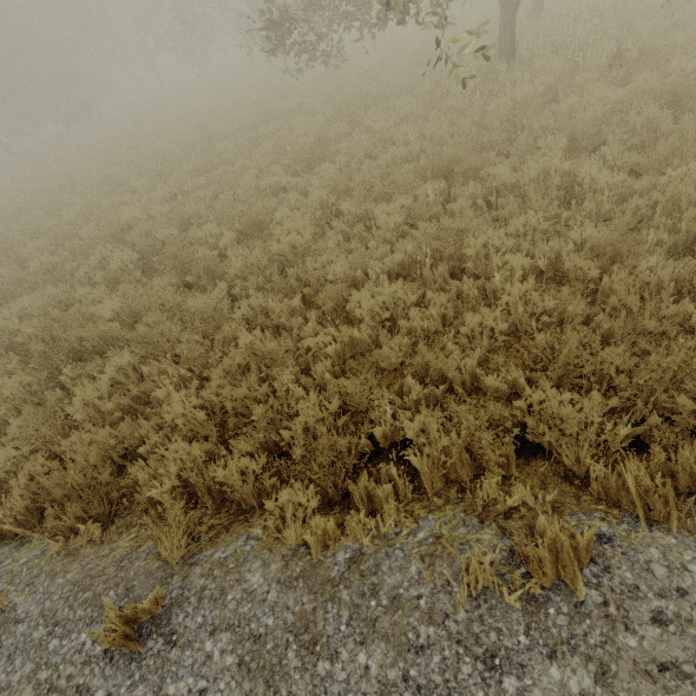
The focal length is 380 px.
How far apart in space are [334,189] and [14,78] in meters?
27.8

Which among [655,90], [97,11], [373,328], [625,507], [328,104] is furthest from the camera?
[97,11]

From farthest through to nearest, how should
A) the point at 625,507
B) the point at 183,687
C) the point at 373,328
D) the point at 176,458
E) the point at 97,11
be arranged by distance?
1. the point at 97,11
2. the point at 373,328
3. the point at 176,458
4. the point at 625,507
5. the point at 183,687

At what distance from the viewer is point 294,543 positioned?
2812 millimetres

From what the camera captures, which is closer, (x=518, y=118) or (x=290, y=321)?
(x=290, y=321)

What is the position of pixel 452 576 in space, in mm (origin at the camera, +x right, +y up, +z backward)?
(644, -1409, -2291)

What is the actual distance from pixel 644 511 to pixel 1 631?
15.2ft

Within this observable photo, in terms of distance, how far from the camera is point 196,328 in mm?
5613

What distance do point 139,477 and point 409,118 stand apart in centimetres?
887

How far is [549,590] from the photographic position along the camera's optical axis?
2093 millimetres

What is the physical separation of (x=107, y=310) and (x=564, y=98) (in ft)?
31.9

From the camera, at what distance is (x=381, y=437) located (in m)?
3.50

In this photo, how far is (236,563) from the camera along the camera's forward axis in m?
2.77

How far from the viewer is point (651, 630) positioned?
186cm

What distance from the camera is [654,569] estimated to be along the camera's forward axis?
2.06 m

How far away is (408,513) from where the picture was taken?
9.53ft

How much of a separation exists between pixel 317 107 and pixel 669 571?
14716 millimetres

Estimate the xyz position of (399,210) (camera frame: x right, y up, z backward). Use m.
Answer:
(0.82, 2.19, -6.05)

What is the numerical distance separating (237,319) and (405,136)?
611 centimetres

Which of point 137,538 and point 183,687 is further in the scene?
point 137,538

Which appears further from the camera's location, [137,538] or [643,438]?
[137,538]

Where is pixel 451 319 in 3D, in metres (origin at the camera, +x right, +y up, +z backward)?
(1.22, 0.34, -4.45)

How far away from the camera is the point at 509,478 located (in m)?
3.05
